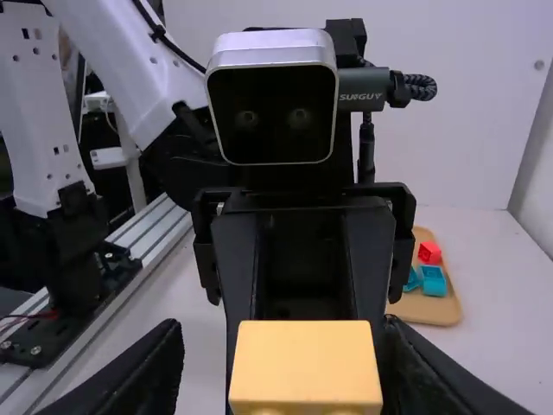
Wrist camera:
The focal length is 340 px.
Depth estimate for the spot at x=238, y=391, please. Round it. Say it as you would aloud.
seven centimetres
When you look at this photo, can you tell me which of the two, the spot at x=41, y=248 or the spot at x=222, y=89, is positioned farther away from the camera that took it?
the spot at x=41, y=248
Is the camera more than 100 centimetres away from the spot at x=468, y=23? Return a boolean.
false
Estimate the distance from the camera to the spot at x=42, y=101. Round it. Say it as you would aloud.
thirty-two centimetres
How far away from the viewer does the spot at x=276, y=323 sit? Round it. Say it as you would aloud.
eight centimetres
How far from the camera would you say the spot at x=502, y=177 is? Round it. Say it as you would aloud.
seventy-four centimetres
